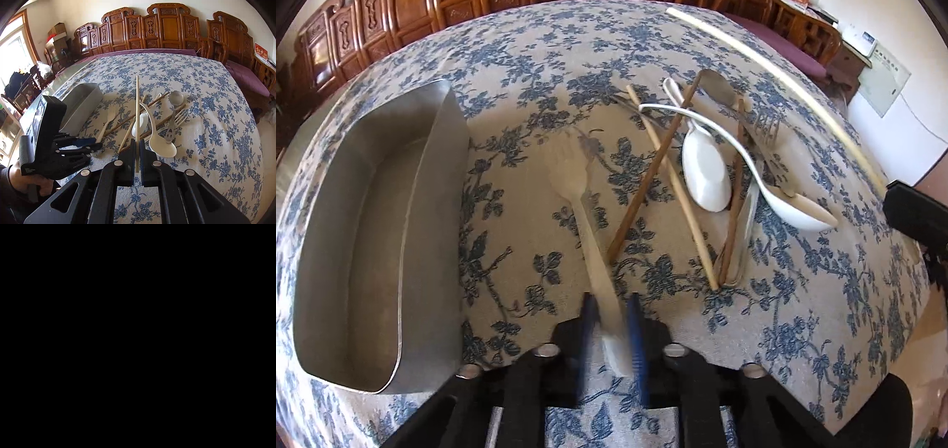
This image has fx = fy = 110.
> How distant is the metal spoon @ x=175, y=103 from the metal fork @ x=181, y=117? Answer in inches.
1.9 inches
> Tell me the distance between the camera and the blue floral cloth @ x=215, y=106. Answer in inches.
9.9 inches
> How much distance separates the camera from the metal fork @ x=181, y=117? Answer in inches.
9.8 inches
